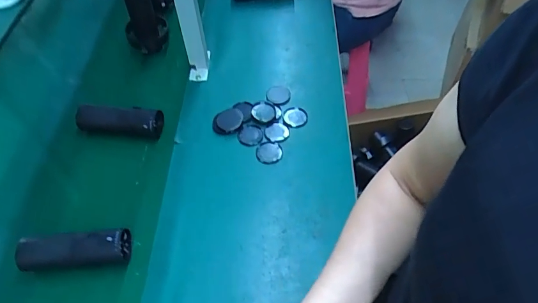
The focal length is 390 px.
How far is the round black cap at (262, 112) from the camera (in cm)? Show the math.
Endpoints: (251, 112), (276, 112)
True size ≈ 5.1 cm
Size in pixels = 276 − 251 = 25 px
Distance from the camera = focal length × true size / size in pixels = 390 × 5.1 / 25 = 79.6 cm
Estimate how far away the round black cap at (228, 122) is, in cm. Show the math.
Endpoints: (212, 121), (243, 121)
True size ≈ 6.1 cm
Size in pixels = 243 − 212 = 31 px
Distance from the camera = focal length × true size / size in pixels = 390 × 6.1 / 31 = 76.7 cm
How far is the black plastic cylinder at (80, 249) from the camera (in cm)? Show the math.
Endpoints: (14, 255), (131, 245)
True size ≈ 18.6 cm
Size in pixels = √((131 − 14)² + (255 − 245)²) = 117 px
Distance from the camera = focal length × true size / size in pixels = 390 × 18.6 / 117 = 62.0 cm
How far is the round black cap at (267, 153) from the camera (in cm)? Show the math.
Endpoints: (255, 153), (282, 153)
True size ≈ 5.2 cm
Size in pixels = 282 − 255 = 27 px
Distance from the camera = focal length × true size / size in pixels = 390 × 5.2 / 27 = 75.1 cm
